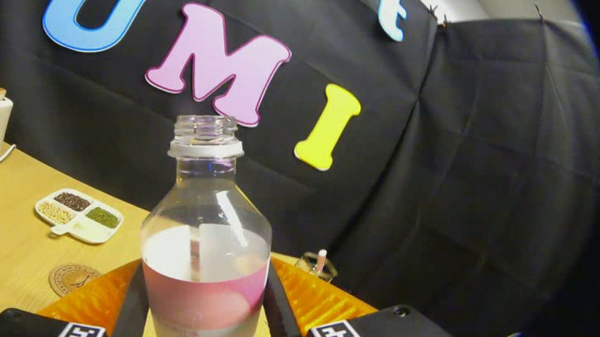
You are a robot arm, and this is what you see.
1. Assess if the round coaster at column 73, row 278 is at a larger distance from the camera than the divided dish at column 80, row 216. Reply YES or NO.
NO
